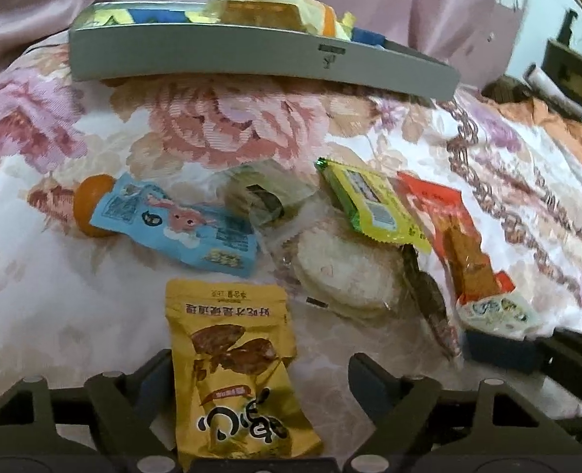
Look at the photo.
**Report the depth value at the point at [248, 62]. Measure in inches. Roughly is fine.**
9 in

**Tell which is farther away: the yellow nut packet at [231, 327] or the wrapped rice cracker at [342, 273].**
the wrapped rice cracker

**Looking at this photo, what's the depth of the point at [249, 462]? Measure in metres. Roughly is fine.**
0.06 m

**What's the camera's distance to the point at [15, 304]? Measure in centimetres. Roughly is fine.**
14 cm

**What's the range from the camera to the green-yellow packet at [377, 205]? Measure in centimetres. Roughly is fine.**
24 cm

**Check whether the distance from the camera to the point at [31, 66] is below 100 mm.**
no

